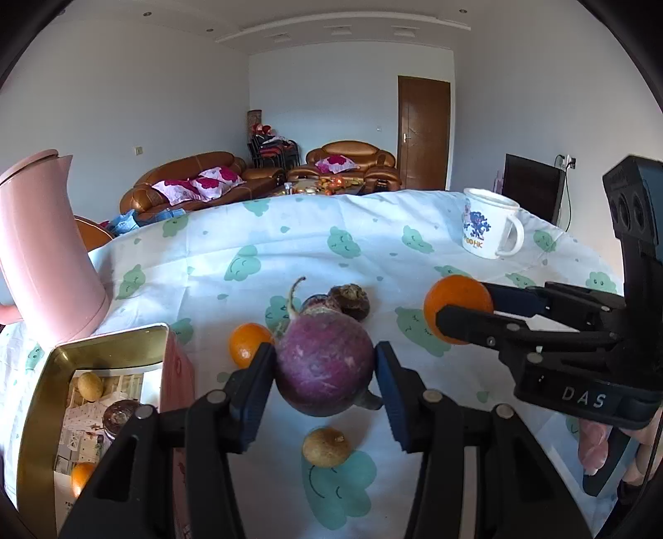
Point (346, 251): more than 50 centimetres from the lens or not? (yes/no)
no
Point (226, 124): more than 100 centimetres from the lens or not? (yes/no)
yes
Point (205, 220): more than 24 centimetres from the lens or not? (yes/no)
yes
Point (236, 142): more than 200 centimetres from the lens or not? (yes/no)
yes
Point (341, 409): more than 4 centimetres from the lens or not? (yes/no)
yes
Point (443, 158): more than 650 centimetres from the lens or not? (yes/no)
no
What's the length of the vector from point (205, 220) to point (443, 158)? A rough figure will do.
Around 438 centimetres, point to point.
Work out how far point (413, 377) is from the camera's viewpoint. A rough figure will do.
Somewhere near 9 centimetres.
